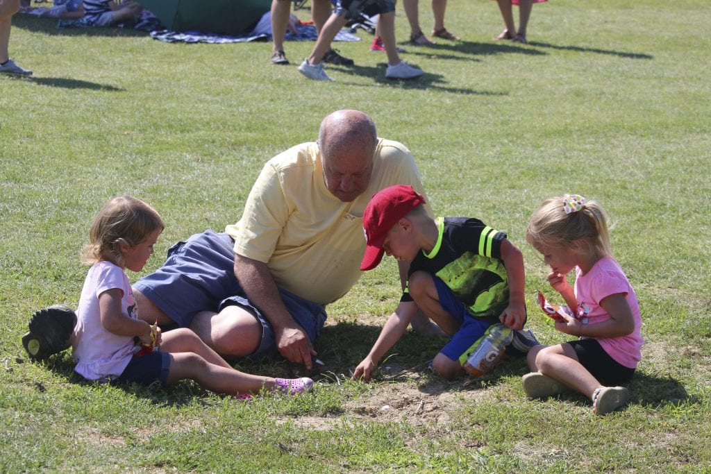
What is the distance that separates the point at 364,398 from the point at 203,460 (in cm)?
162

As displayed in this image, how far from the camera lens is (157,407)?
7.18 metres

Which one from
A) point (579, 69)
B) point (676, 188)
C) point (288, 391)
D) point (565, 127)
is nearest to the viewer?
point (288, 391)

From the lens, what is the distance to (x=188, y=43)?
82.3ft

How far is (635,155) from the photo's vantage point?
16.5 meters

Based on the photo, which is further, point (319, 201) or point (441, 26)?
point (441, 26)

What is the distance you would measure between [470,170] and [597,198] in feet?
5.78

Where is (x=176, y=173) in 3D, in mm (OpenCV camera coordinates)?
(-1507, -536, 14484)

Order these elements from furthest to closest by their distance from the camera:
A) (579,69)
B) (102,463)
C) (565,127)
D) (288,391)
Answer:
(579,69) > (565,127) > (288,391) > (102,463)

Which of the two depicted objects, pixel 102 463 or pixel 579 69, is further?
pixel 579 69

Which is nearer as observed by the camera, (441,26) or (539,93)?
(539,93)

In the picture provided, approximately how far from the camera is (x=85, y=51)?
23062 mm

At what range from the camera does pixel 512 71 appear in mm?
23969

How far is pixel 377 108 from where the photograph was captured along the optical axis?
18.8 m

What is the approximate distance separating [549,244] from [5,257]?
167 inches

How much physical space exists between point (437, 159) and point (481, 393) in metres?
8.23

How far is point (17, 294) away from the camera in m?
9.64

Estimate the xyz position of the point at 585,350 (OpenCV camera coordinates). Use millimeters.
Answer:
(1001, 495, 7504)

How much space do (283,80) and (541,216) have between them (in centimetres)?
1337

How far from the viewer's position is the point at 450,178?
14.7m

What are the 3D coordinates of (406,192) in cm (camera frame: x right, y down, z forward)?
(23, -20, 781)

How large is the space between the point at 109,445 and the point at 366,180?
2.44 metres

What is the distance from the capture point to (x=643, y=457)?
6.35 m
